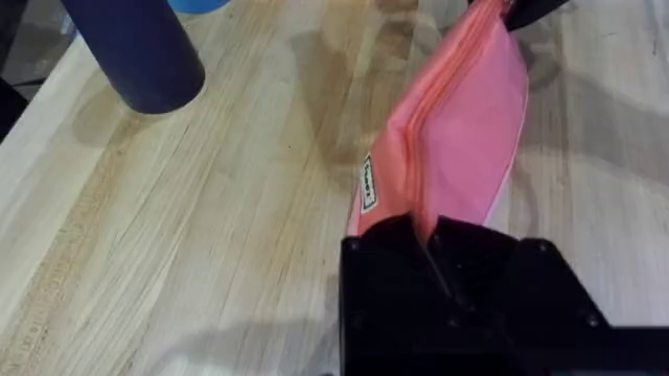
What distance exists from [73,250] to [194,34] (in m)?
0.22

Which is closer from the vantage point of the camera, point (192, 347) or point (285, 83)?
point (192, 347)

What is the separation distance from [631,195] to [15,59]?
183.6 cm

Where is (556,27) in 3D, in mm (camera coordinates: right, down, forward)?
(214, -156, 361)

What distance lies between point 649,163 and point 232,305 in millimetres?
331

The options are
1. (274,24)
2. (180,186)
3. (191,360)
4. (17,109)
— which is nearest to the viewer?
(191,360)

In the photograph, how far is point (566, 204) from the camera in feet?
0.92

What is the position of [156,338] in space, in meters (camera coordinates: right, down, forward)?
(-0.113, 0.095, 0.245)

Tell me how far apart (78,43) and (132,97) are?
0.370 ft

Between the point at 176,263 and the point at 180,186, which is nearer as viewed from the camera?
the point at 176,263

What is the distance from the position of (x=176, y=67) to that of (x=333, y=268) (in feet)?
0.66

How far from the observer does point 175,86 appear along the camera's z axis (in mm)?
312

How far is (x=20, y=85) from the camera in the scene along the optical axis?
1326 millimetres

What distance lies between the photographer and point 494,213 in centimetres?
27.9

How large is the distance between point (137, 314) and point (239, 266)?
0.07 metres

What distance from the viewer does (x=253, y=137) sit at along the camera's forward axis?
1.024 feet

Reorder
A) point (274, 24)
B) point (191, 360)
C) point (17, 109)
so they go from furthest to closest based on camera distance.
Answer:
point (17, 109)
point (274, 24)
point (191, 360)

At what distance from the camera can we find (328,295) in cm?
25.6

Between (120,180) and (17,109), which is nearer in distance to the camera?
(120,180)

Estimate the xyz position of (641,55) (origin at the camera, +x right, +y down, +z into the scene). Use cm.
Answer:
(28.0, -12.3, 34.4)

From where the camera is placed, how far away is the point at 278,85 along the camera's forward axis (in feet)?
1.10

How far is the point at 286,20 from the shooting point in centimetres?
37.1

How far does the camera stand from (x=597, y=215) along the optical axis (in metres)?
0.28
